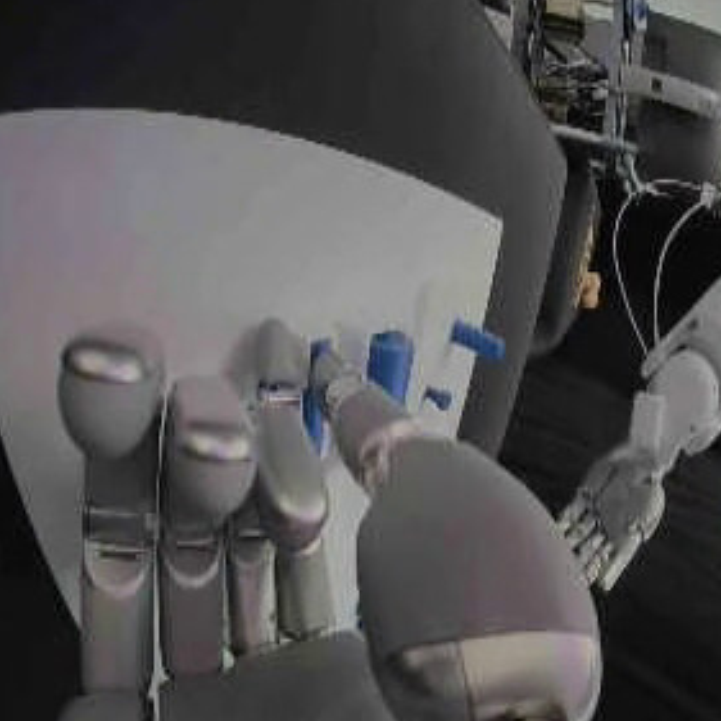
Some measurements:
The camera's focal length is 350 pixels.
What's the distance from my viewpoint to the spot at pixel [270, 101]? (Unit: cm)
12.2 cm.
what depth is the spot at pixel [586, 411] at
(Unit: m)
2.140 m.
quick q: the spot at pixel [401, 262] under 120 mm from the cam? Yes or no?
No.
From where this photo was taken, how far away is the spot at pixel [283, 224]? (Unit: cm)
14.1 cm.
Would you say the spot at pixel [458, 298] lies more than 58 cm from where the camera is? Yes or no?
No.
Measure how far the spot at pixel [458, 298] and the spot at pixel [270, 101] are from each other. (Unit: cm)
21.4 cm.
